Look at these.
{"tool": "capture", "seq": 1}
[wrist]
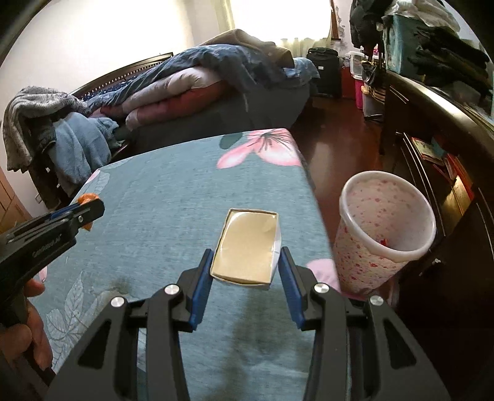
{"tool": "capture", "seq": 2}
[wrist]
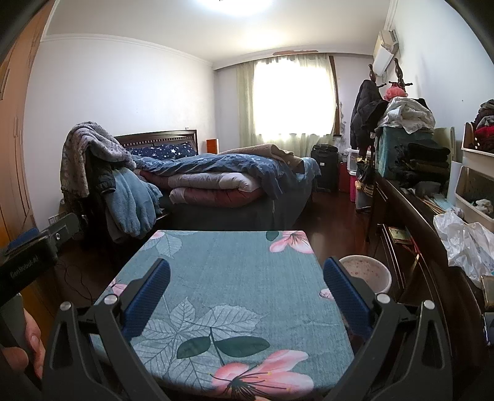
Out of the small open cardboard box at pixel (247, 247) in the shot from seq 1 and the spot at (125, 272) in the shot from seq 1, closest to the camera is the small open cardboard box at pixel (247, 247) in the shot from seq 1.
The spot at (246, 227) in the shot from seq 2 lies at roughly 91 cm from the camera.
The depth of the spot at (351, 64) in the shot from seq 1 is 156 cm.
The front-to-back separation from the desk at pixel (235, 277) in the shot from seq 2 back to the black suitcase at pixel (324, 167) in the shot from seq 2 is 230 cm.
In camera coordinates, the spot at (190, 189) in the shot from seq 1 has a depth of 28 cm.
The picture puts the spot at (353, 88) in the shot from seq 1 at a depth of 192 cm.
